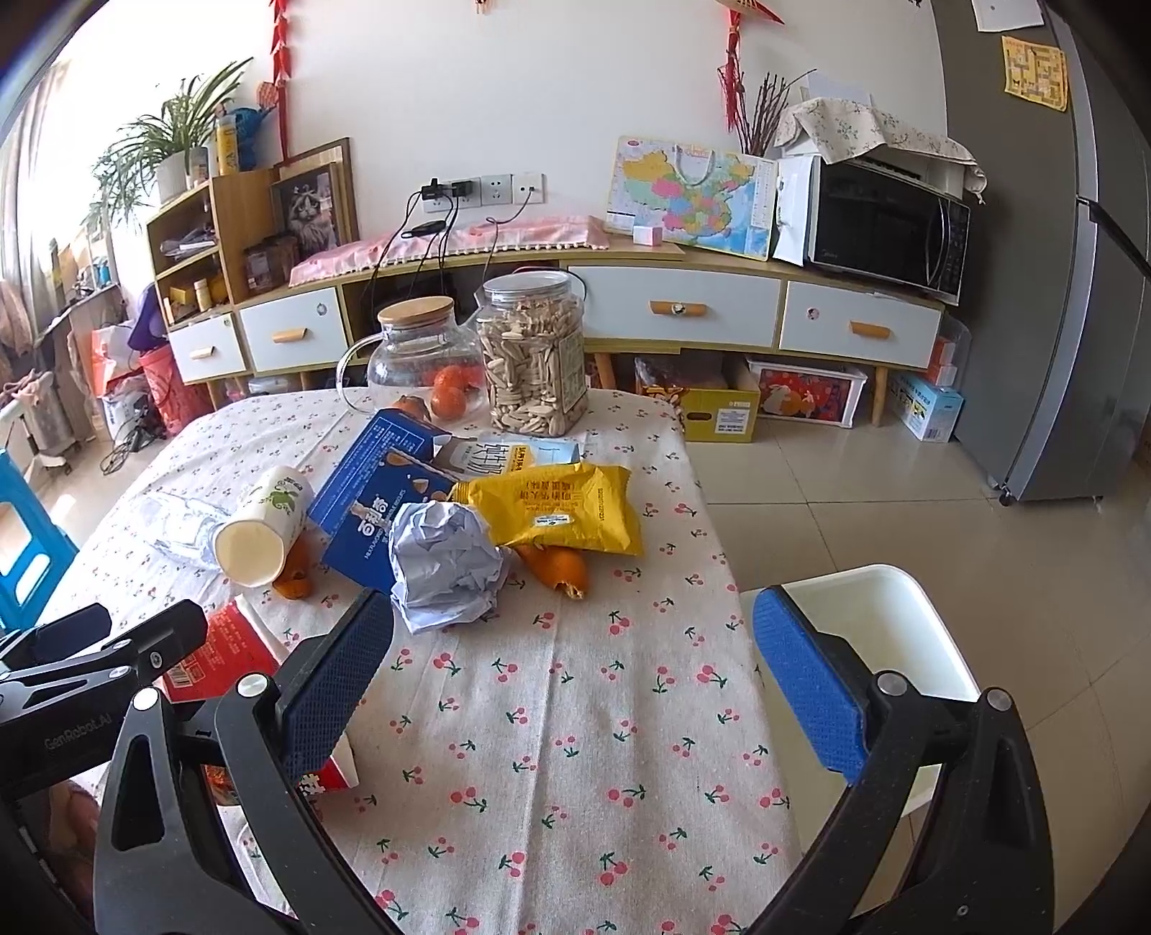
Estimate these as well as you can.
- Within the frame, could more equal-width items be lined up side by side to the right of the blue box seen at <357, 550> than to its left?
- yes
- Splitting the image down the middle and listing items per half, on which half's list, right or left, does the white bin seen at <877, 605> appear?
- right
